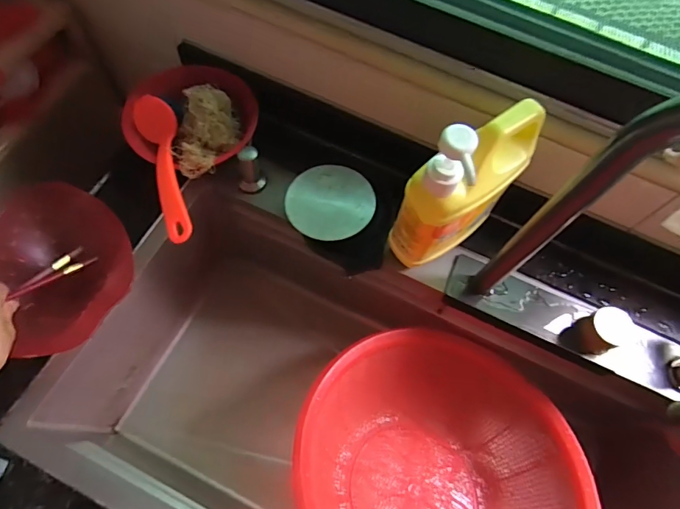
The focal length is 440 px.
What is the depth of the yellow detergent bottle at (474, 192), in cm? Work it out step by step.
Endpoints: (531, 98), (401, 263)
Real size ≈ 22.2 cm
Apparent size = sqrt((531 - 401)^2 + (263 - 98)^2) = 210 px
Distance = focal length * real size / apparent size = 440 * 22.2 / 210 = 46.5 cm
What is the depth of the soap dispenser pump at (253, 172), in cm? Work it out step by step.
Endpoints: (250, 144), (253, 193)
Real size ≈ 6.6 cm
Apparent size = sqrt((253 - 250)^2 + (193 - 144)^2) = 49 px
Distance = focal length * real size / apparent size = 440 * 6.6 / 49 = 59.3 cm
